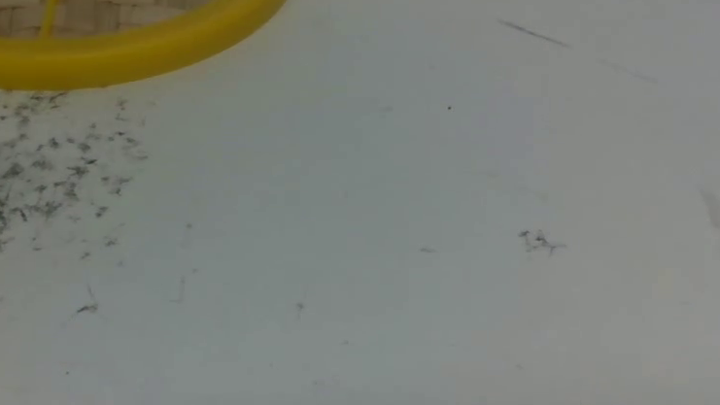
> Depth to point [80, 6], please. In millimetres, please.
370 millimetres.
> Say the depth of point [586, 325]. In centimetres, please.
26.4 centimetres.
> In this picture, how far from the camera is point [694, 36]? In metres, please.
0.383 metres.
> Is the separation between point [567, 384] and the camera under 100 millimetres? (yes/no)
No.
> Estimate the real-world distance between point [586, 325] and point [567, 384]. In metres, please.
0.023 metres.
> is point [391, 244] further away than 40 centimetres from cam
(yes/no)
No.
